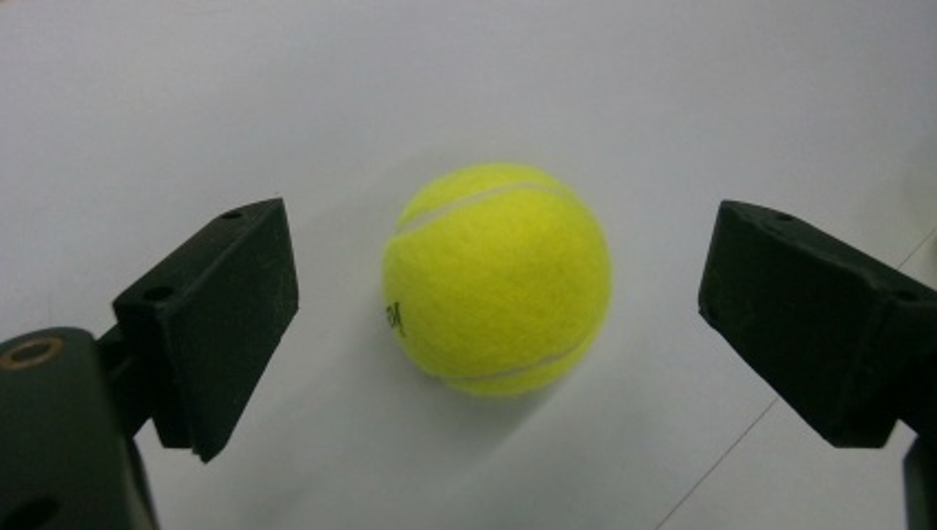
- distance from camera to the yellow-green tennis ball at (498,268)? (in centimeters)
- Roughly 11 centimeters from the viewpoint.
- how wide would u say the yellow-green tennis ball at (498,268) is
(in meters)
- I'd say 0.06 meters.
